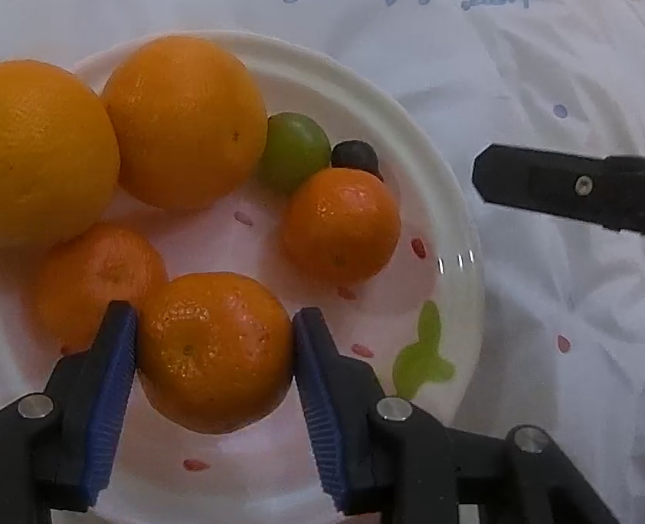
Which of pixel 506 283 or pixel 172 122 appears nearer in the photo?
pixel 172 122

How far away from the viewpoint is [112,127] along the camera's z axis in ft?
0.413

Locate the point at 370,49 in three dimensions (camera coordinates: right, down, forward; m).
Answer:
(0.028, -0.105, 0.222)

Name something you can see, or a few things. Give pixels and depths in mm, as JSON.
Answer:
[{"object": "green grape", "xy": [293, 151], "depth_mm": 178}, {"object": "small mandarin", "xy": [214, 352], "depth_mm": 108}, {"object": "dark grape", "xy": [356, 157], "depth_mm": 189}, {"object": "white plate", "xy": [460, 260], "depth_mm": 192}]

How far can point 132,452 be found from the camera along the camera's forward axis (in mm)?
138

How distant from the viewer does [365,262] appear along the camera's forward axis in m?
0.171

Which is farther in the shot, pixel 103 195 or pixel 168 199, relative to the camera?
pixel 168 199

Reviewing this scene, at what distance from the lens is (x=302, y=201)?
16.7 cm

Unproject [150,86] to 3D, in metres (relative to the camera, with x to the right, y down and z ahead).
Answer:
(-0.052, -0.054, 0.131)

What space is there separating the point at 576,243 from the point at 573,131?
0.229 feet

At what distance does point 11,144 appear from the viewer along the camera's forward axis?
93 mm

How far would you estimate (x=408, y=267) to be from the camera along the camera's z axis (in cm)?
20.0

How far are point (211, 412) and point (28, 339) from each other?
75 mm

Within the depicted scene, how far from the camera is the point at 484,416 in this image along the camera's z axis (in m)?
0.196

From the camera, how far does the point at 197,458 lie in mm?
149

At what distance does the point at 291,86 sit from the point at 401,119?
2.02 inches

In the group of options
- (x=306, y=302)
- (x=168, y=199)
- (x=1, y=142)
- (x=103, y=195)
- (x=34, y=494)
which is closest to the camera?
(x=34, y=494)

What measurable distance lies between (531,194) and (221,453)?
131 mm
